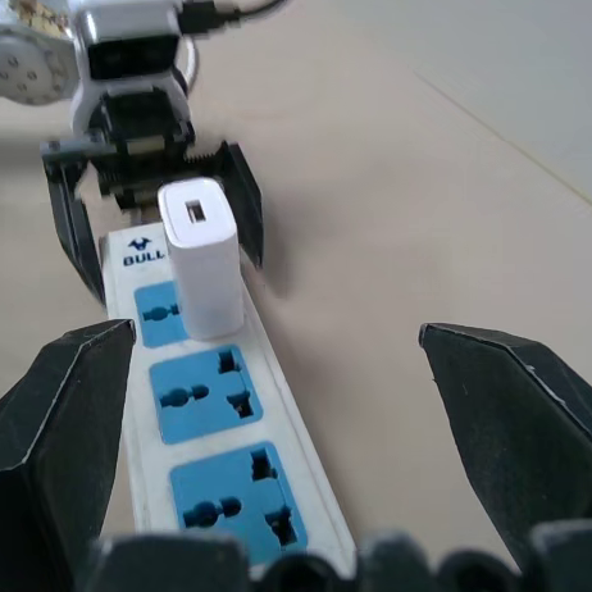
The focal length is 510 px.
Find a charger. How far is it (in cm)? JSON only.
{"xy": [197, 217], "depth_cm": 17.8}
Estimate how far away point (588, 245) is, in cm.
26.1
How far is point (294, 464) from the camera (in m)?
0.158
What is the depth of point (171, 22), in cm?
21.1
